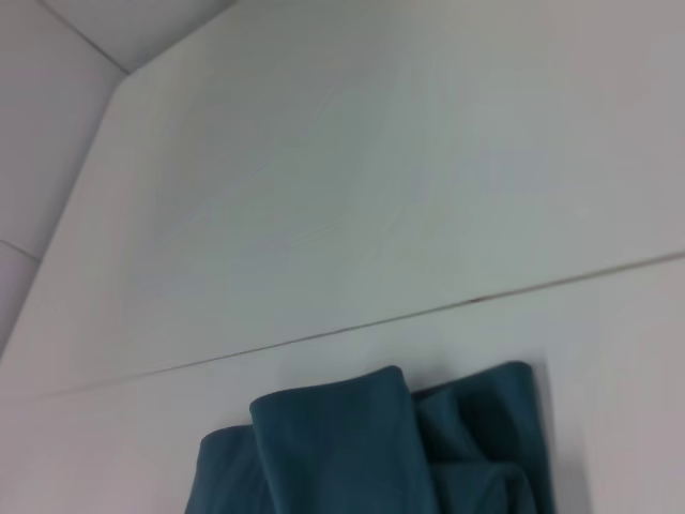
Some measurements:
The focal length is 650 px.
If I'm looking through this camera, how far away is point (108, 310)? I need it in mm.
Roughly 735 mm.
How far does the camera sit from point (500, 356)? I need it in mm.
Estimated at 388 mm.
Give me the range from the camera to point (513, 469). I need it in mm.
Its depth is about 317 mm.
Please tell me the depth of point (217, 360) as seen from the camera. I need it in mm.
Approximately 562 mm.
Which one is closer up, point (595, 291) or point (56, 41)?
Point (595, 291) is in front.
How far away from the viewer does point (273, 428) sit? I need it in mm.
The camera is 384 mm from point (273, 428).
